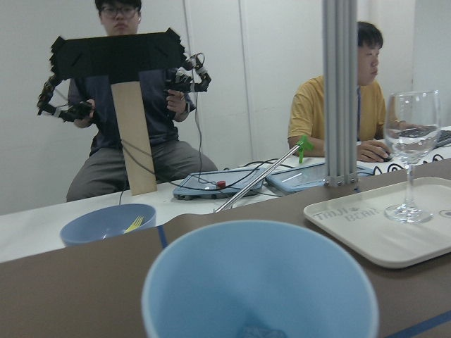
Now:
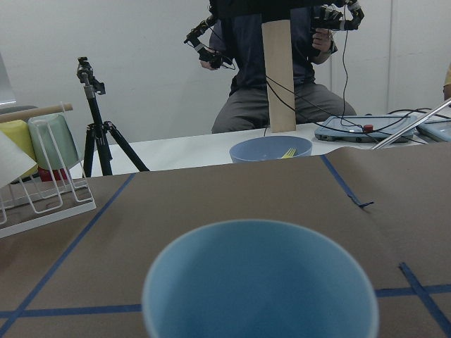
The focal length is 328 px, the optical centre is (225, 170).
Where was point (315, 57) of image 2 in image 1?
[173, 116]
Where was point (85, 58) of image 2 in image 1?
out of view
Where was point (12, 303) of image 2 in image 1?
out of view
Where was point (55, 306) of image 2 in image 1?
out of view
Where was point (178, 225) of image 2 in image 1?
out of view
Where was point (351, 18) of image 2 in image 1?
[199, 81]
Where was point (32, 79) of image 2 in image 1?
out of view
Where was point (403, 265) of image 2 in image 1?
out of view
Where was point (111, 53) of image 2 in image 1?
out of view
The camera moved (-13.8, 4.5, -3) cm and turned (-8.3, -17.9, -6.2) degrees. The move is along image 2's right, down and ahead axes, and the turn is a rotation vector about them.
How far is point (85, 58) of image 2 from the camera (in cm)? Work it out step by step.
Match in image 1: out of view, so can't triangulate
Estimated depth ≈ 81.1 cm
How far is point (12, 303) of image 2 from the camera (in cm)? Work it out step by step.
Match in image 1: out of view, so can't triangulate
Estimated depth ≈ 35.7 cm
